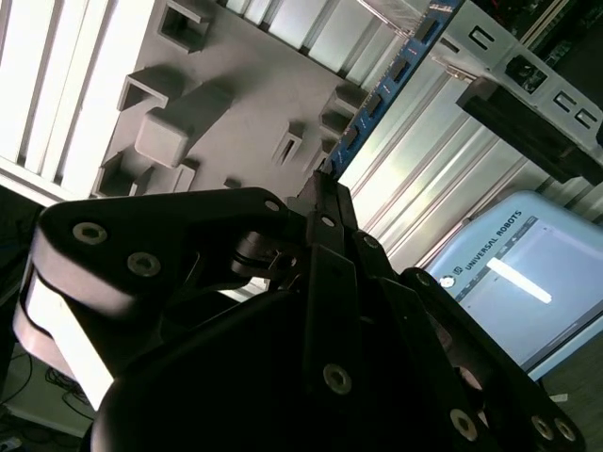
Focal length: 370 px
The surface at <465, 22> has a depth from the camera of 162 mm.
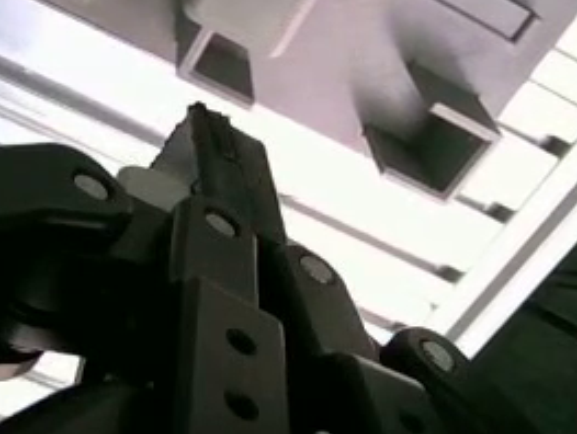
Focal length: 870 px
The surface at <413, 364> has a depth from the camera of 120 mm.
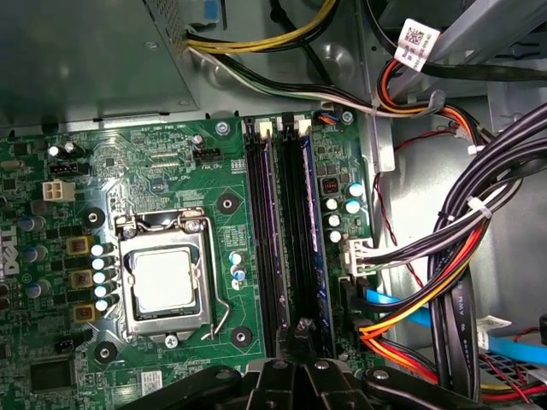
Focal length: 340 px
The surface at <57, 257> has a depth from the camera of 188 mm.
